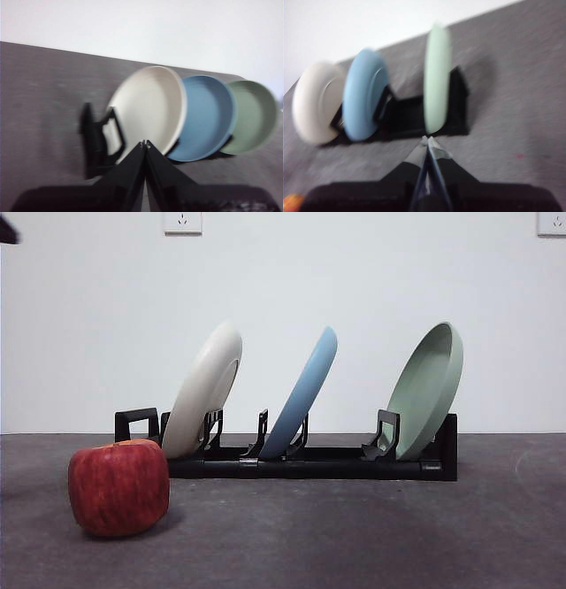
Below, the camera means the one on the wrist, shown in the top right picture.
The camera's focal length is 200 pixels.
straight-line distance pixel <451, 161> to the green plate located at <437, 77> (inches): 8
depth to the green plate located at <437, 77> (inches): 11
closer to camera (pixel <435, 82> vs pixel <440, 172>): pixel <440, 172>
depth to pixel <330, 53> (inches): 35
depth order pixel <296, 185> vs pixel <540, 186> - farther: pixel <296, 185>
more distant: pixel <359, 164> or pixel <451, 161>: pixel <359, 164>
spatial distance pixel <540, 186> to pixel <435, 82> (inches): 8
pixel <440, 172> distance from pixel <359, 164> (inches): 16
